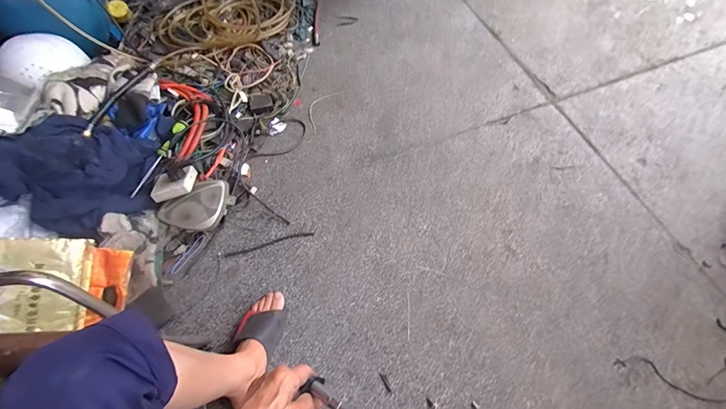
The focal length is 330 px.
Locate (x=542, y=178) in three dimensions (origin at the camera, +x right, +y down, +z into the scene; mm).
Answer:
(468, -68, 873)

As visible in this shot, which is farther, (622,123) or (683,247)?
(622,123)

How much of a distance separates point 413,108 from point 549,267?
0.563 meters

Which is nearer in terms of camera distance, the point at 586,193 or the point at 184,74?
the point at 586,193

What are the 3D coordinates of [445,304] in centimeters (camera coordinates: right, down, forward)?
(18.4, 22.4, 74.9)

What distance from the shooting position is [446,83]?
3.396 feet

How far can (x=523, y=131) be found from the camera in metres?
0.942

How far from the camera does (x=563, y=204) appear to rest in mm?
840

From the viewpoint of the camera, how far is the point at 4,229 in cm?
70.9

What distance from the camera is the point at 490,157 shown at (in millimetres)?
910

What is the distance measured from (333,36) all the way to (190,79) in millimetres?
499

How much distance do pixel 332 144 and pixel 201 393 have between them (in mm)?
667

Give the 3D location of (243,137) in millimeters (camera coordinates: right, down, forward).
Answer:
(-342, -191, 954)

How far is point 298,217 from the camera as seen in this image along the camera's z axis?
2.847 feet

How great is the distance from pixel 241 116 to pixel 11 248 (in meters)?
0.575

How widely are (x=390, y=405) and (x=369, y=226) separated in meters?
0.389

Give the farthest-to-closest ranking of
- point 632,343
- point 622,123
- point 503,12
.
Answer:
point 503,12 → point 622,123 → point 632,343

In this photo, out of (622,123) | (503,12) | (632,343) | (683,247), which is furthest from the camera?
(503,12)

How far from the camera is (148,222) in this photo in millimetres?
803

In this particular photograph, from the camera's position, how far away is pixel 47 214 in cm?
71.3

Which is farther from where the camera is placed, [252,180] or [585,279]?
[252,180]

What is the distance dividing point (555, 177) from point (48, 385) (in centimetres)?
99.6

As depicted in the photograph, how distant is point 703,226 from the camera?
79.7 centimetres
